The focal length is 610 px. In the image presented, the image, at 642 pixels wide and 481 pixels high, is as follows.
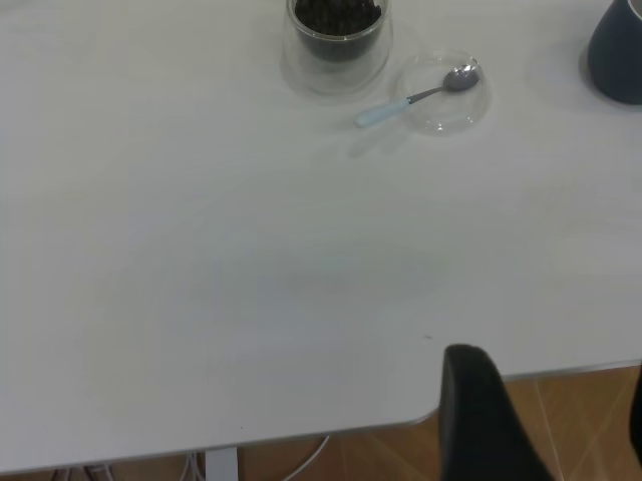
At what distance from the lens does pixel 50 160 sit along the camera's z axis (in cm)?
55.9

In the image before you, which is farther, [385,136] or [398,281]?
[385,136]

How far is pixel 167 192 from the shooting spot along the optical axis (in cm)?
54.3

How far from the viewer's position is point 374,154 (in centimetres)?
55.5

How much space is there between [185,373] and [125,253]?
0.119 meters

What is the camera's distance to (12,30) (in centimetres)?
62.4

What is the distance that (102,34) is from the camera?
61.9cm

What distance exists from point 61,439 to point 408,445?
34.55 inches

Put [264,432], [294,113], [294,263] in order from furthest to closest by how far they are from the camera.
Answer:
[294,113] → [294,263] → [264,432]

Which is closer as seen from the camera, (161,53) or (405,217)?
(405,217)

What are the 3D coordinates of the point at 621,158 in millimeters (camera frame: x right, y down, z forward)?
(258, -78, 545)

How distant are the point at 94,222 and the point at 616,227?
1.448 ft

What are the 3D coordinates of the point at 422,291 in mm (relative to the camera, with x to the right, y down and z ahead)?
(77, 36, 499)

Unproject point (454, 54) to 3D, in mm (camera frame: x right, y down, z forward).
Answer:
(123, -187, 599)

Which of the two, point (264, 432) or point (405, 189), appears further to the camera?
point (405, 189)

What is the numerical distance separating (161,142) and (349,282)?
0.722ft

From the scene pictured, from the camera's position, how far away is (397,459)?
1210 millimetres

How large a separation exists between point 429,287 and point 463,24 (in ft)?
0.929

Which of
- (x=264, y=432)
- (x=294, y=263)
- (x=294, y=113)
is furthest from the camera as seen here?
(x=294, y=113)

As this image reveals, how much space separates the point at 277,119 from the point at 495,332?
0.273m

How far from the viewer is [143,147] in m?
0.564

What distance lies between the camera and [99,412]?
0.466 metres

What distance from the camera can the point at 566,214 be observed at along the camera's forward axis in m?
0.524
